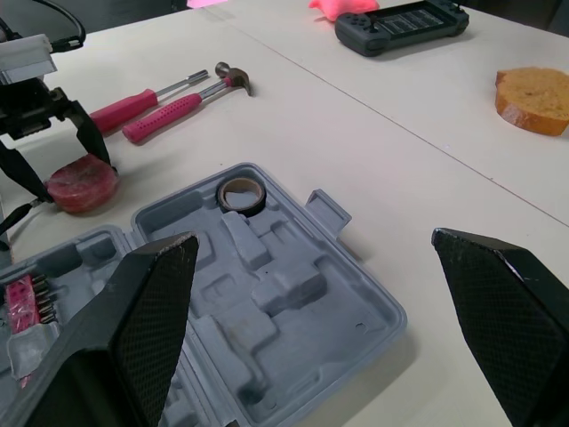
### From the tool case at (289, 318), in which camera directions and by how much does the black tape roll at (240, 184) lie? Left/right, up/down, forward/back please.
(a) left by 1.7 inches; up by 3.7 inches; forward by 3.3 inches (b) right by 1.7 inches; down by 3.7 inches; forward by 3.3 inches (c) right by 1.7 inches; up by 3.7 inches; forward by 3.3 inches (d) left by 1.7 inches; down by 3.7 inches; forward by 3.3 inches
(a)

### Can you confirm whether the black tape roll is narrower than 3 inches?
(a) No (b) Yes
(b)

